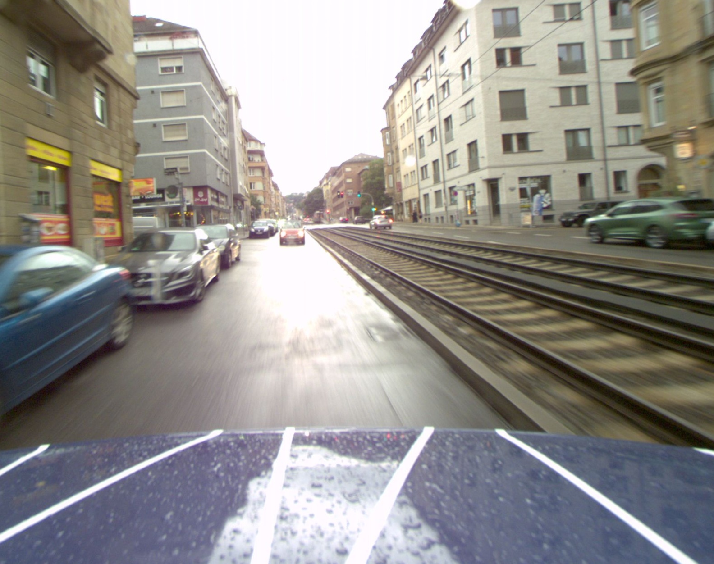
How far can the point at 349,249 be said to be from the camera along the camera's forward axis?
21.1m

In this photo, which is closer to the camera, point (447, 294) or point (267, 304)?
point (267, 304)

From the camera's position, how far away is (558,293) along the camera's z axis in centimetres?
806

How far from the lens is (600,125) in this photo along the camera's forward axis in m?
35.3

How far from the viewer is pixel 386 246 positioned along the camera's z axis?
812 inches

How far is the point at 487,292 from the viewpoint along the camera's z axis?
29.2 feet

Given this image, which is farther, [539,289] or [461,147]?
[461,147]

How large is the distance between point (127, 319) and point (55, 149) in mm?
8982

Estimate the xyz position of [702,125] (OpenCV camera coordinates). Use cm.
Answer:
(1310, -619, 1756)

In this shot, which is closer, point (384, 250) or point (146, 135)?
point (384, 250)

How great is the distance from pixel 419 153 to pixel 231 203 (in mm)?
24111

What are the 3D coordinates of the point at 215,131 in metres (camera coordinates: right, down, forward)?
(-13.12, -13.84, 34.84)

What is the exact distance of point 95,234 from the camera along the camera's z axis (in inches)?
515

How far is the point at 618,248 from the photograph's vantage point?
16355mm

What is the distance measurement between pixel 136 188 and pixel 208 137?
1876cm

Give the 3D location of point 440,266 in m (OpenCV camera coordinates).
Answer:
(2.40, -0.56, 13.04)

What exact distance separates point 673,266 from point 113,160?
17.7 metres

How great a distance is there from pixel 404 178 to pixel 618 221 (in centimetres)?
4563

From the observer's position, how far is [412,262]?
14089 millimetres

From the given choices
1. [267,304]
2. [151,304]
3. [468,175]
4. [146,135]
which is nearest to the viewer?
[151,304]

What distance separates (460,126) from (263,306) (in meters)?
36.0

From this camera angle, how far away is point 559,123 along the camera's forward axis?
34.8 m

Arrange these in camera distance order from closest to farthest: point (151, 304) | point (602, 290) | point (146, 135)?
1. point (151, 304)
2. point (602, 290)
3. point (146, 135)
